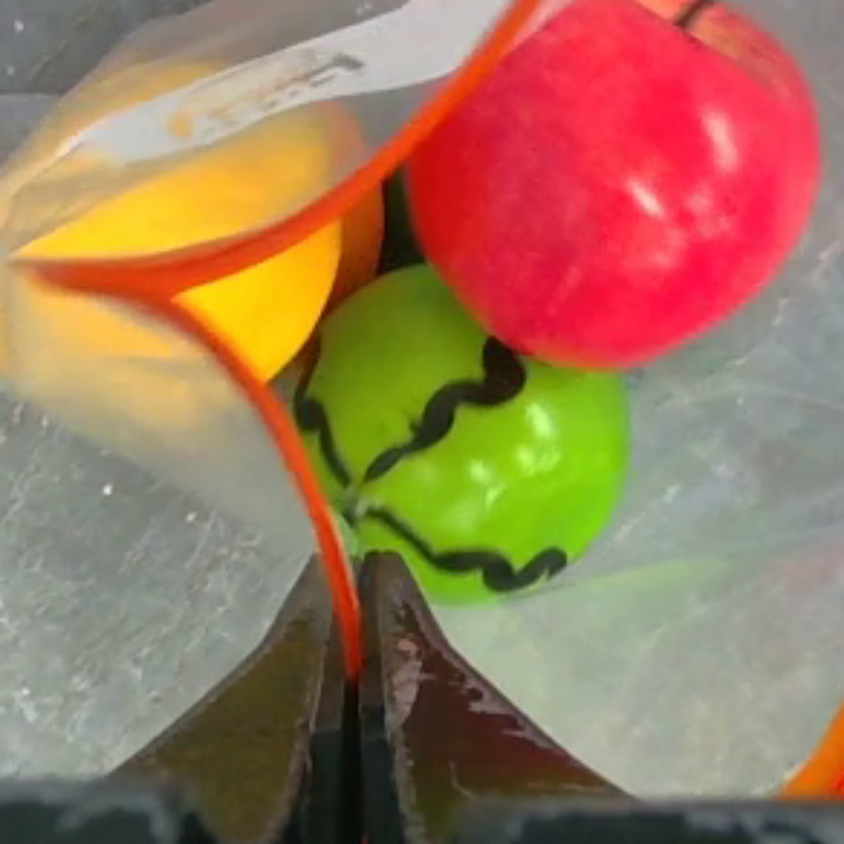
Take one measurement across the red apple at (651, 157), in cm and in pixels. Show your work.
Real span ≈ 7.7 cm
Edge pixels: (466, 306), (782, 53)
Apparent span = √((782 − 466)² + (306 − 53)²) = 405 px
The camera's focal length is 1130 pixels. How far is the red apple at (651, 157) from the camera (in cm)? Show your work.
Distance = focal length × real span / apparent span = 1130 × 7.7 / 405 = 21.5 cm
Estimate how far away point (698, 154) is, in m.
0.200
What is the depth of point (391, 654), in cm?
10.3
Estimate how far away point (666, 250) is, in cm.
20.4
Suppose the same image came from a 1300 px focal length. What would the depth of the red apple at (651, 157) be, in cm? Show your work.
Distance = focal length × real span / apparent span = 1300 × 7.7 / 405 = 24.7 cm
